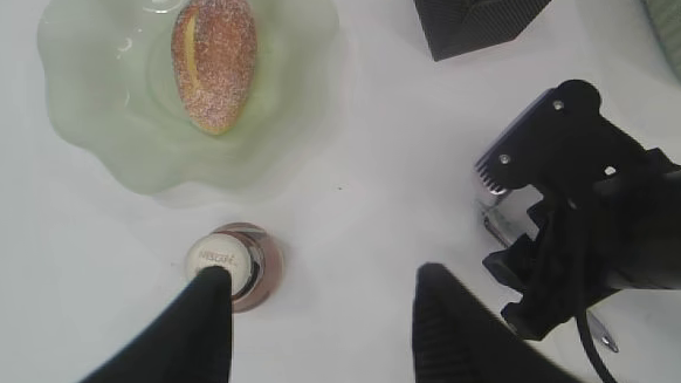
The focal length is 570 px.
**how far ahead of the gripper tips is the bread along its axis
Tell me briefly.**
Around 30.7 centimetres to go.

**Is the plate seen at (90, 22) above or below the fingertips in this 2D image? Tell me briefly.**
In the 2D image, the plate seen at (90, 22) is above the fingertips.

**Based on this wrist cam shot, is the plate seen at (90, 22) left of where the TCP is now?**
yes

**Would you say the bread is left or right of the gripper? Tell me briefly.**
I'd say left.

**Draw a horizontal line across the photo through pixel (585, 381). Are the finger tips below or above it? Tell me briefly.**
The finger tips appear above pixel (585, 381) in the photo.

